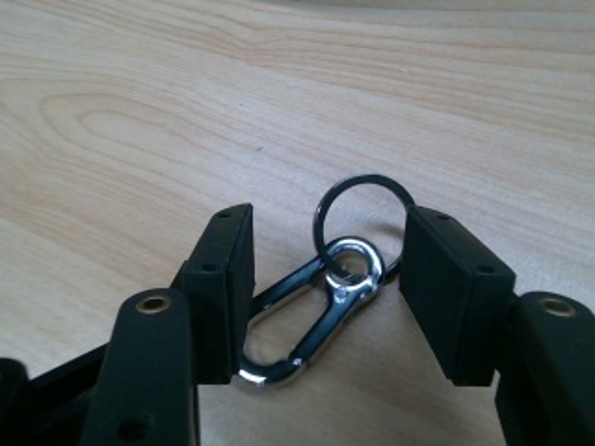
Prompt: Depth of point (356, 398) from the viewer (inches)? Number only.
Response: 3.9

Prompt: What's the depth of point (155, 264) in this frame (inches)? Number only.
Response: 4.8

Prompt: In this picture, how far from the camera is point (467, 380) (inches)? Number only.
Response: 3.0

Prompt: Can you measure point (77, 283) to point (356, 398) (inches)? Number only.
Response: 3.5

Prompt: how far away is point (43, 49) from the camera in this shot
Answer in inches. Number only.
Response: 6.8

